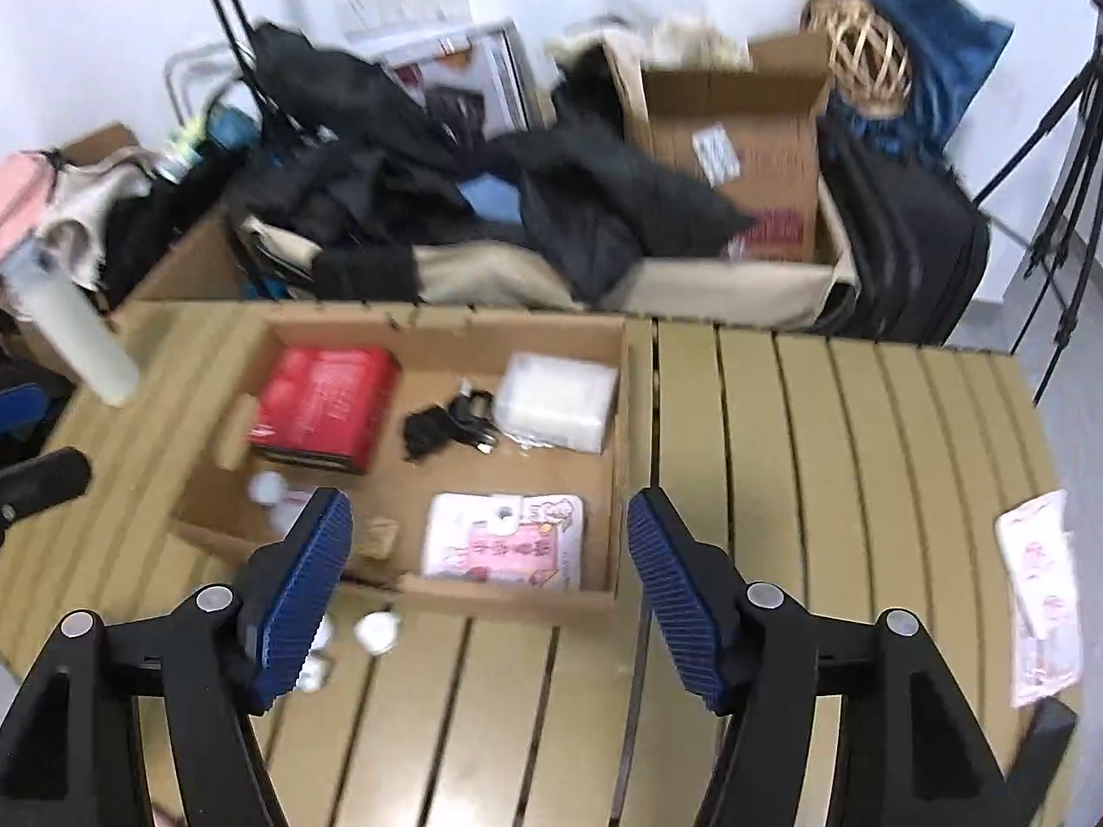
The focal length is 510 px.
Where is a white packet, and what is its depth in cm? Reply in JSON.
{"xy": [558, 401], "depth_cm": 37.3}
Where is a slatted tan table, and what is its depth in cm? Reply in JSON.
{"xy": [833, 430], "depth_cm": 36.0}
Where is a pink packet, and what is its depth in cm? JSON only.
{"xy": [508, 538], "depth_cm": 33.0}
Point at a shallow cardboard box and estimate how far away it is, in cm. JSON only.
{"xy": [624, 397], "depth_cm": 34.3}
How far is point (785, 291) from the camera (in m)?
0.459
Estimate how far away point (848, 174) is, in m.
0.469
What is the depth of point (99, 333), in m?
0.448
